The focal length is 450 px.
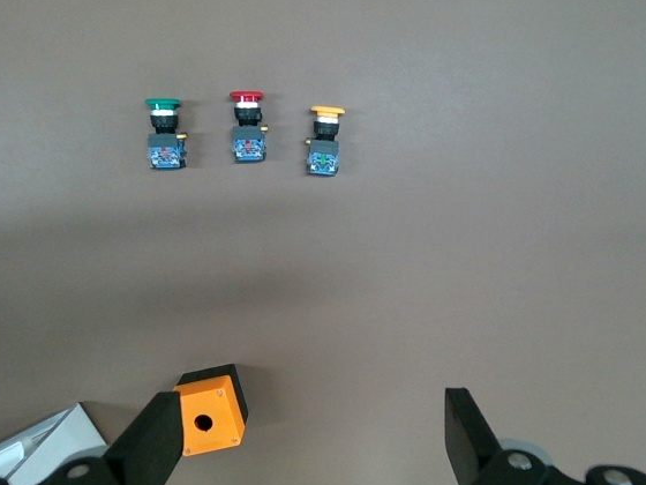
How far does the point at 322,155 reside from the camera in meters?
0.51

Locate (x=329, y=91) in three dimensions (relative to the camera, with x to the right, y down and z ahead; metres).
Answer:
(0.008, -0.178, 0.523)

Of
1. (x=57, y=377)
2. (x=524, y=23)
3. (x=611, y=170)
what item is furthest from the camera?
(x=57, y=377)

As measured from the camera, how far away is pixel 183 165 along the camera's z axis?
0.54 m

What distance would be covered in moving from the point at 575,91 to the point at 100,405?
0.73m

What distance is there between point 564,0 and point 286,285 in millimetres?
476

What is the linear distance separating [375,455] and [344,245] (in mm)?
307

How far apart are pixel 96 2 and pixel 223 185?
0.799 ft

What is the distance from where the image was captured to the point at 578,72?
0.52m

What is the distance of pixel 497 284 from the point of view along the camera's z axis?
574 mm

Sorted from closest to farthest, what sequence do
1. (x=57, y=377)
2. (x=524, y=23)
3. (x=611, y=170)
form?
(x=524, y=23)
(x=611, y=170)
(x=57, y=377)

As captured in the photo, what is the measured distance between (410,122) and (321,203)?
0.14m

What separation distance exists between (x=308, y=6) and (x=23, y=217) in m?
0.42

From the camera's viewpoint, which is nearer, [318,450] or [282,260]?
[282,260]

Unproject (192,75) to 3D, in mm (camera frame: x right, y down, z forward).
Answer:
(-152, -193, 520)

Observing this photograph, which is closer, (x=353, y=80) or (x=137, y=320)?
(x=353, y=80)

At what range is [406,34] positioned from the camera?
1.667 ft

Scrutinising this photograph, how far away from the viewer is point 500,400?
0.61 metres

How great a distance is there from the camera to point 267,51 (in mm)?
514

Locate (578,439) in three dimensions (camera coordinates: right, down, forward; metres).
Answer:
(0.366, 0.282, 0.623)

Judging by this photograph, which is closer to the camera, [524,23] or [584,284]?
[524,23]

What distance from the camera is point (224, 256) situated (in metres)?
0.57

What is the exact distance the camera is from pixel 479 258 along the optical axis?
1.857ft
